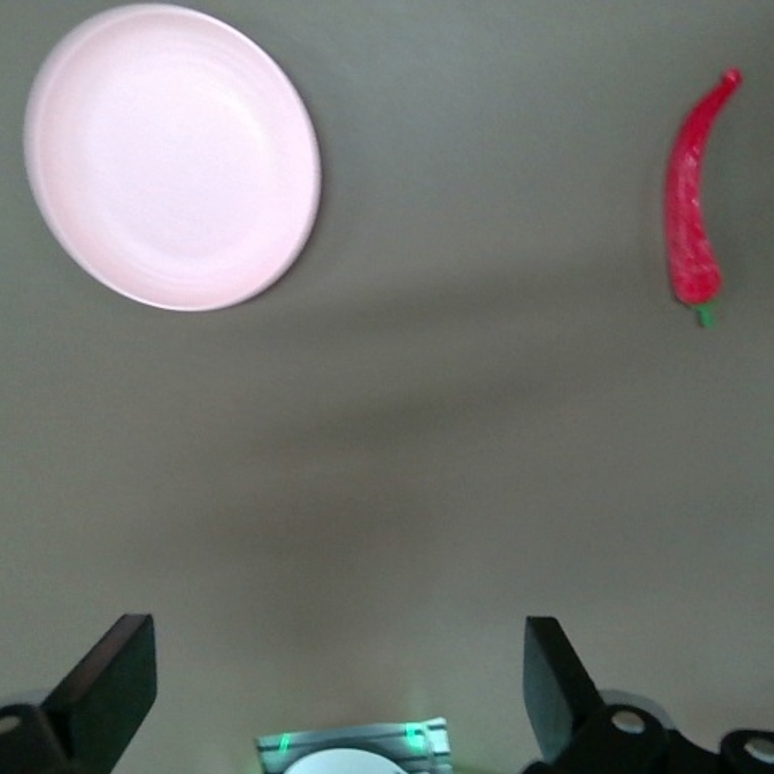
After spinning the image a half circle, would the pink plate at (173,149) lie right or left of centre?
Right.

If the gripper slid straight sideways into the red chili pepper at (695,278), which side of the red chili pepper at (695,278), as the camera sees it, would not take the hit, left or right?
Right.

Hit the red chili pepper at (695,278) from its left side, as seen in the image: would it move toward the picture's middle?
No.

